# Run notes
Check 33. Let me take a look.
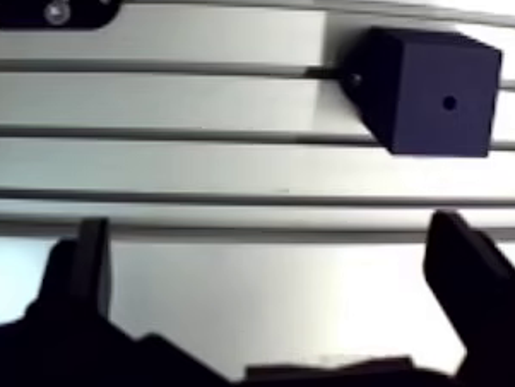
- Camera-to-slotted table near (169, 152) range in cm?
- 48.2 centimetres
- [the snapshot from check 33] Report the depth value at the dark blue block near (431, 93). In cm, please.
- 41.5 centimetres
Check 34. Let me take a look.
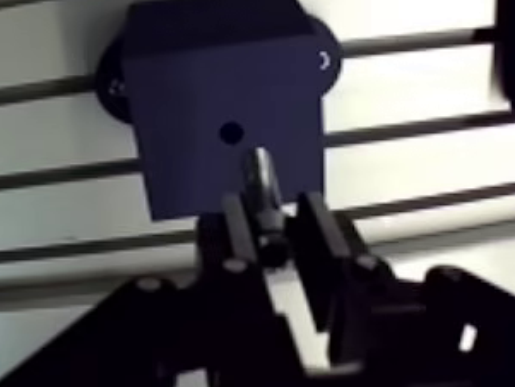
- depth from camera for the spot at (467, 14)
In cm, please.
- 31.6 centimetres
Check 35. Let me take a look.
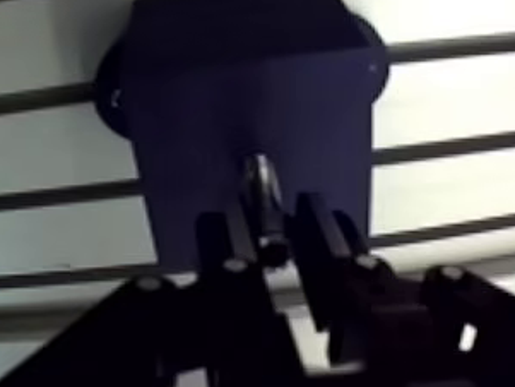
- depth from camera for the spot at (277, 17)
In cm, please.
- 20.9 centimetres
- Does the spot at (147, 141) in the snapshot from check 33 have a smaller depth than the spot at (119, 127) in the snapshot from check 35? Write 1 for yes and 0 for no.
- 0
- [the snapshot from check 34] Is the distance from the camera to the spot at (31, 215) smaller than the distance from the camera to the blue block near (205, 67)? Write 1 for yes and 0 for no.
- 0
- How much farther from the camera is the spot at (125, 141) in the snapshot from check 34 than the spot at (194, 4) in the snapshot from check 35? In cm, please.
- 10.4 centimetres
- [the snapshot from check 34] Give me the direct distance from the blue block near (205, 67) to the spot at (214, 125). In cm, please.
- 2.4 centimetres
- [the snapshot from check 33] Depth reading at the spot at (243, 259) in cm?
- 51.2 centimetres
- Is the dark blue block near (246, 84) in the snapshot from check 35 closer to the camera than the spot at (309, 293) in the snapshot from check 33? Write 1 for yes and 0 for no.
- 1
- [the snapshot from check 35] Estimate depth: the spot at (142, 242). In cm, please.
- 30.9 centimetres
